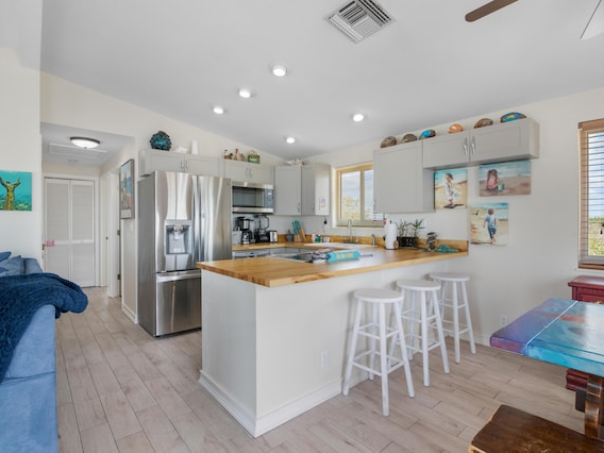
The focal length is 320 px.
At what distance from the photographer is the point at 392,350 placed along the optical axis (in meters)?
2.73

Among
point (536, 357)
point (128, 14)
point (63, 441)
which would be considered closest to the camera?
point (536, 357)

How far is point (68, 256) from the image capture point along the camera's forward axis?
5.56 meters

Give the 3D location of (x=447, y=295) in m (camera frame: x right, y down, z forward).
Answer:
(1.58, 0.75, 3.58)

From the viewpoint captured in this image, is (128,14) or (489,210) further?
(489,210)

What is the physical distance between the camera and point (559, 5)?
1992 millimetres

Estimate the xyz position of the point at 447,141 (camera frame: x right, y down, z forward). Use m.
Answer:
(1.45, -0.85, 3.28)

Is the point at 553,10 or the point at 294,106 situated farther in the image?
the point at 294,106

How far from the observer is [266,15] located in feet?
7.45

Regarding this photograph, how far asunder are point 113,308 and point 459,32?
514 centimetres

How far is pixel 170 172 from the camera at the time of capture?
353 cm

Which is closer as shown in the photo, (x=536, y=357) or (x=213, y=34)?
(x=536, y=357)

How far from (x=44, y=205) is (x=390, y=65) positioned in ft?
19.2

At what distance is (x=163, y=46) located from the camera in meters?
2.72

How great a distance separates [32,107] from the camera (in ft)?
9.42

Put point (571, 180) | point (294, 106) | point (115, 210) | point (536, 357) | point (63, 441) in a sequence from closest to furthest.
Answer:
point (536, 357) → point (63, 441) → point (571, 180) → point (294, 106) → point (115, 210)

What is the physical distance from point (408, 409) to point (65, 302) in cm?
215

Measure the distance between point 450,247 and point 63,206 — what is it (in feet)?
20.2

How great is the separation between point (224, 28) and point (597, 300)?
3.45 metres

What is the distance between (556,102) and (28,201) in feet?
15.9

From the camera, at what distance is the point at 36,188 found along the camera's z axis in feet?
9.59

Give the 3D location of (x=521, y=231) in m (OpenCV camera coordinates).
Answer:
(2.07, 0.05, 3.13)

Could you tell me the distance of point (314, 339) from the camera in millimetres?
2231
